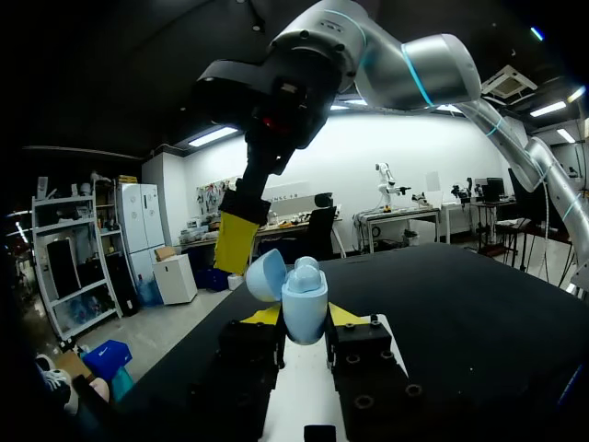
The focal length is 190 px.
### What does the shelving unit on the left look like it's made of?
It looks like it's made of metal painted white or light grey.

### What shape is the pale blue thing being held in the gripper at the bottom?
Rounded, like an egg

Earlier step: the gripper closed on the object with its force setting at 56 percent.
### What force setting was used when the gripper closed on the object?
The gripper's force setting was 56 percent.

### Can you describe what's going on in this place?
This looks like a robotics lab or workshop, with a large silver robot arm reaching over a black tabletop. A gripper in the foreground holds a small pale blue object with its lid open, and a second gripper with yellow tips hangs nearby. Behind them are shelves, a tall white cabinet, and workbenches with equipment along a white wall.

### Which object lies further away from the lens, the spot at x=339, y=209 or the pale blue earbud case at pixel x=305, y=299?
the spot at x=339, y=209

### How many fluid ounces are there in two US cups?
16 fluid ounces

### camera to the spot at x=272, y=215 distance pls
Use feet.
10.1 ft

